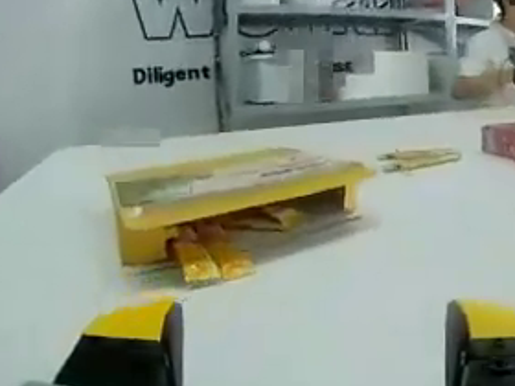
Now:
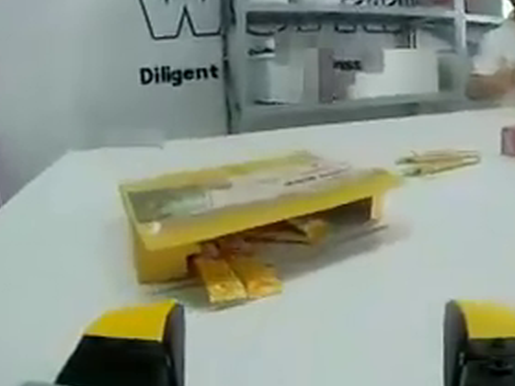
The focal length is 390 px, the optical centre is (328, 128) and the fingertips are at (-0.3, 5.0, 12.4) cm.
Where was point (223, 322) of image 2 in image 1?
[201, 304]
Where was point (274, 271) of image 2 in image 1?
[249, 255]
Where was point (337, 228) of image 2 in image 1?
[312, 218]
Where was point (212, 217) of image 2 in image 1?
[190, 203]
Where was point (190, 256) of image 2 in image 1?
[169, 240]
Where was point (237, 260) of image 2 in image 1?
[214, 245]
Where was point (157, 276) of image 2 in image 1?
[140, 259]
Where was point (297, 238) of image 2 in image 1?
[273, 226]
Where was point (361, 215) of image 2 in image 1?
[334, 205]
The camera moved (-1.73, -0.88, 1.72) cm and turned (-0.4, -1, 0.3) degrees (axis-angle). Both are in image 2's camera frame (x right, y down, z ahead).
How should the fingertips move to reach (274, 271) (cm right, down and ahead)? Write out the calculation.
In image 1: (249, 255)
Lens distortion: small
Without the rotation = (249, 255) rotated by (0.4, 1, -0.3) degrees = (257, 252)
Parallax in y = 252 − 271 = -19 px
Pixels from centre = 252 − 128 = 124 px
Depth = (focal length × move down − pixels from centre × move ahead) ÷ parallax = (390 × (-0.88) − 124 × 1.72) ÷ (-19) = (-343.2 − 213.28) ÷ (-19) = -556.48 ÷ (-19) = 29.3 cm
Right of the camera ≈ -4.3 cm
Down from the camera ≈ 11.3 cm
From the fingertips = (right, down, depth) − fingertips = (-4.3, 11.3, 29.3) − (-0.3, 5.0, 12.4) = (-4.0, 6.3, 16.9) cm
If I closed now, would that point be between the fingertips? no
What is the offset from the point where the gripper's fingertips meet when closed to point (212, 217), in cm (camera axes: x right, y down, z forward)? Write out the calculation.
In image 1: (190, 203)
Lens distortion: small
Without the rotation = (190, 203) rotated by (0.4, 1, -0.3) degrees = (198, 200)
Parallax in y = 200 − 217 = -17 px
Pixels from centre = 200 − 128 = 72 px
Depth = (focal length × move down − pixels from centre × move ahead) ÷ parallax = (390 × (-0.88) − 72 × 1.72) ÷ (-17) = (-343.2 − 123.84) ÷ (-17) = -467.04 ÷ (-17) = 27.5 cm
Right of the camera ≈ -8.6 cm
Down from the camera ≈ 6.6 cm
From the fingertips = (right, down, depth) − fingertips = (-8.6, 6.6, 27.5) − (-0.3, 5.0, 12.4) = (-8.3, 1.6, 15.1) cm
If I closed now, would that point be between the fingertips? no
